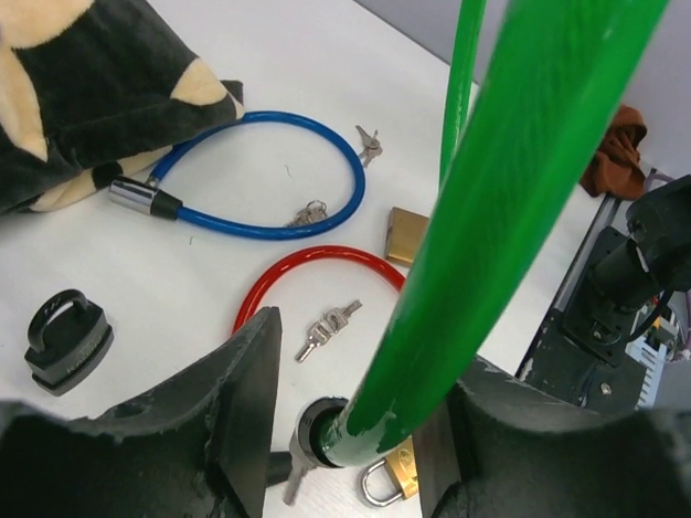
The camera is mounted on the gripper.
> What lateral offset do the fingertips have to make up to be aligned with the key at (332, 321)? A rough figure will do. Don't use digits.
eleven millimetres to the left
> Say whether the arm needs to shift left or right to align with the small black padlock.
left
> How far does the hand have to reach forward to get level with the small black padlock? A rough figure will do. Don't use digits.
seventy-seven millimetres
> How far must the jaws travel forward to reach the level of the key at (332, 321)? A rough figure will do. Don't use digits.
one hundred forty-three millimetres
